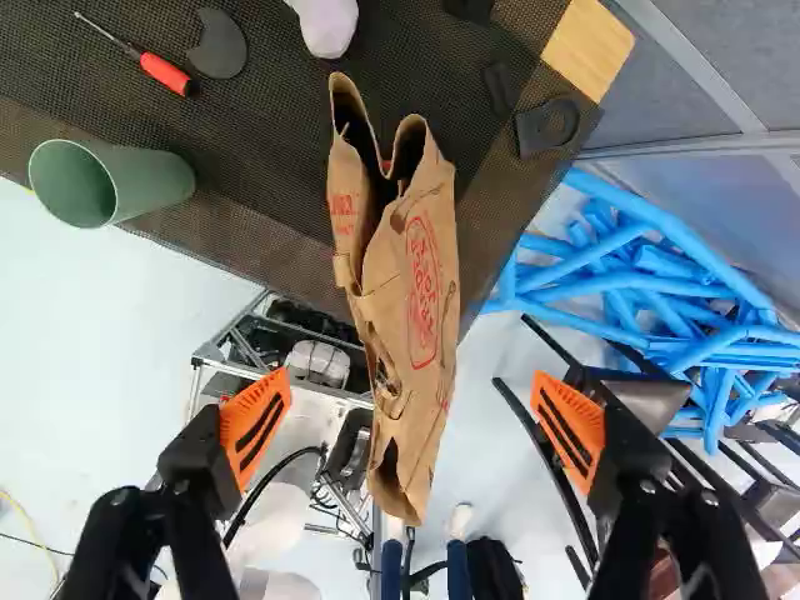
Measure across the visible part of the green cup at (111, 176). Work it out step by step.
Actual span ≈ 8.9 cm
Endpoints: (108, 223), (113, 146)
Apparent span = √((113 - 108)² + (223 - 146)²) = 77 px
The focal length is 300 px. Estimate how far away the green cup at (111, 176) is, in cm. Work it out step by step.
Depth = focal length · actual span / apparent span = 300 · 8.9 / 77 = 34.7 cm
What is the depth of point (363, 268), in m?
0.21
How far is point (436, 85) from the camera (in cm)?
43.0
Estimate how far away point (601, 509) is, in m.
0.12
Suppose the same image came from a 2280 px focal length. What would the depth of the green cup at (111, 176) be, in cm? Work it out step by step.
Depth = focal length · actual span / apparent span = 2280 · 8.9 / 77 = 263.5 cm
